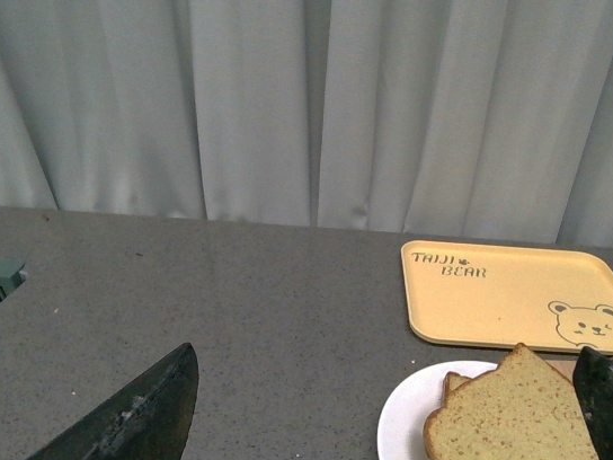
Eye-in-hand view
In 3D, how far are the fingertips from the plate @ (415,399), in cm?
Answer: Distance is 33.1 centimeters.
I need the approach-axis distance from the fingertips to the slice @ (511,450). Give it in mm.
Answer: Close to 144 millimeters.
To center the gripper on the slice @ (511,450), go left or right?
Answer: I'd say right.
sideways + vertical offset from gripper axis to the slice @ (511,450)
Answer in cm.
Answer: Move the gripper 11.6 centimeters right and 21.0 centimeters down.
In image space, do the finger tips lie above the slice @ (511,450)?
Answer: Yes.
